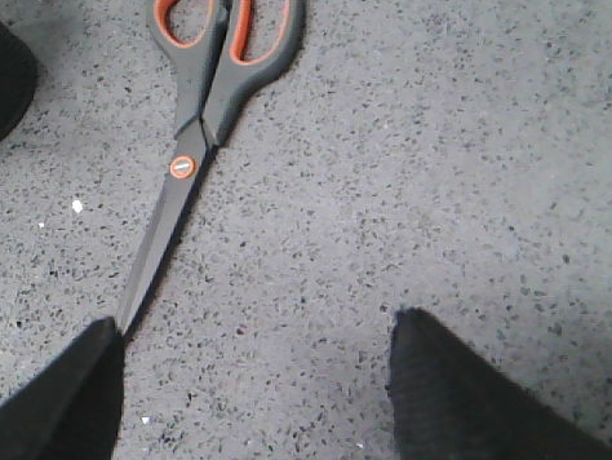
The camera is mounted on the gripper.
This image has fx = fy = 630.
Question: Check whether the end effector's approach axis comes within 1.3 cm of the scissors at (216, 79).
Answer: Nope.

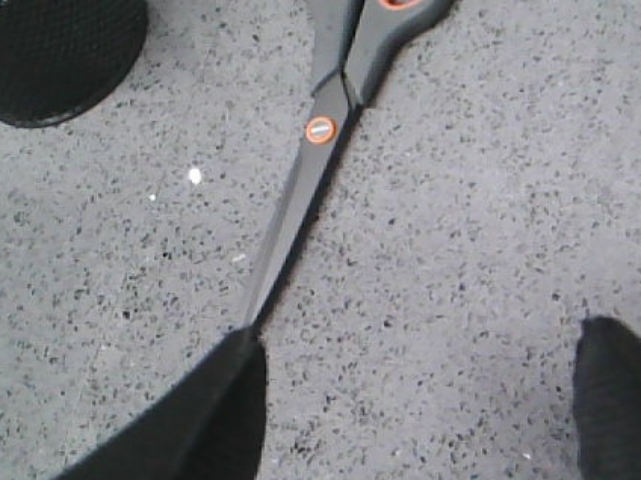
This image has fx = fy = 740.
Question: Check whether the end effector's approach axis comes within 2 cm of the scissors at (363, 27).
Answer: Nope.

